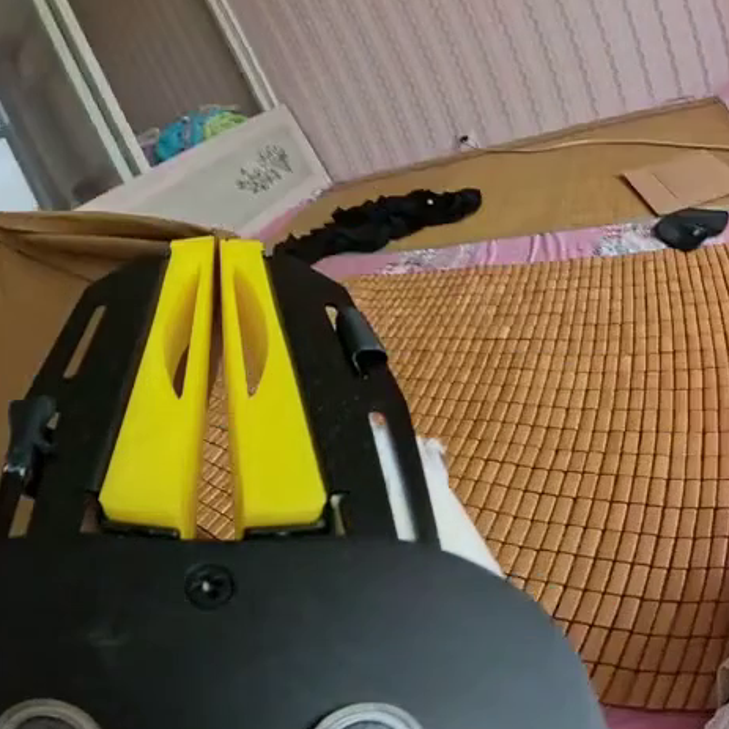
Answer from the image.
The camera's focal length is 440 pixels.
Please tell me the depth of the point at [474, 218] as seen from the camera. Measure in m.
1.465
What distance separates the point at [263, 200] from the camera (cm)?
211.1
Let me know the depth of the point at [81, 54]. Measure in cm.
129.1
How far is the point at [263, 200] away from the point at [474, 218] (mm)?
1158
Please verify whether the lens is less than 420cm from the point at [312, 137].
yes
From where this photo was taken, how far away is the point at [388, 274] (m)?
1.365
